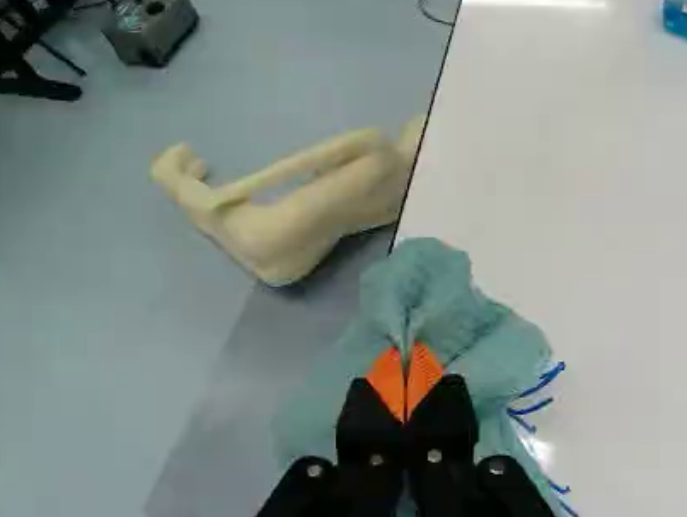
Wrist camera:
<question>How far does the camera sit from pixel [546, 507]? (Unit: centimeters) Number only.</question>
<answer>9.8</answer>
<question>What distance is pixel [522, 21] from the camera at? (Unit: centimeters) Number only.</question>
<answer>42.1</answer>
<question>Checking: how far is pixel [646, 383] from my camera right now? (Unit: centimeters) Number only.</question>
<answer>21.5</answer>
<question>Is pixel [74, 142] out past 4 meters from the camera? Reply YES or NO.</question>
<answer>NO</answer>
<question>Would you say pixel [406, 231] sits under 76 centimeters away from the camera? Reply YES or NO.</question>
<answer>YES</answer>
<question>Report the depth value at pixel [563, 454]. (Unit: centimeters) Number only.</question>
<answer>20.5</answer>
